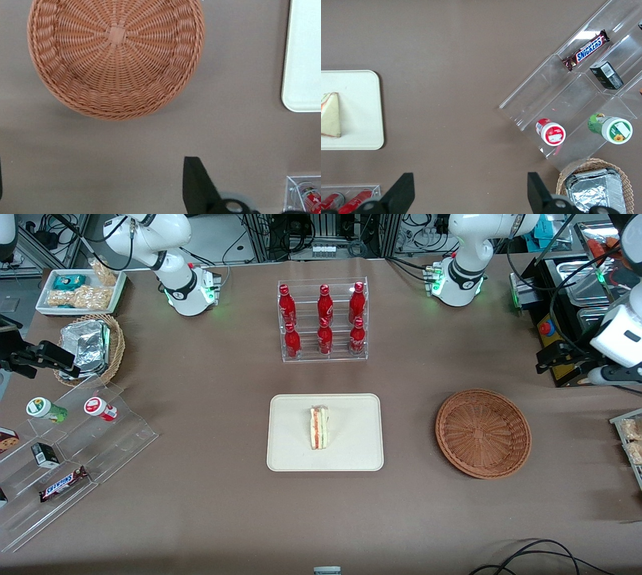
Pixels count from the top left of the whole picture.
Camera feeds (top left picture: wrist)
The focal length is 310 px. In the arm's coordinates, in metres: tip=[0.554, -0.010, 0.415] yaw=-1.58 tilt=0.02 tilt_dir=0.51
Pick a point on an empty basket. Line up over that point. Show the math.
Empty basket: pixel (115, 31)
Spot straight below the gripper: (111, 58)
Offset right in the picture ≈ 0.009 m
Offset up in the picture ≈ 0.047 m
Picture right, in the arm's axes = (cos(yaw), sin(yaw)) = (cos(-1.58), sin(-1.58)) = (-0.009, -1.000)
Picture up, in the arm's axes = (-sin(yaw), cos(yaw)) = (1.000, -0.009)
Move = offset right × picture right + offset up × picture up = 0.009 × (-0.009, -1.000) + 0.047 × (1.000, -0.009) = (0.047, -0.009) m
Target = tip + move = (0.554, -0.010) + (0.047, -0.009) = (0.601, -0.019) m
Distance to move = √(0.047² + (-0.009)²) = 0.048 m
Already lined up (within 0.02 m)? 0.048 ≥ 0.02, so no
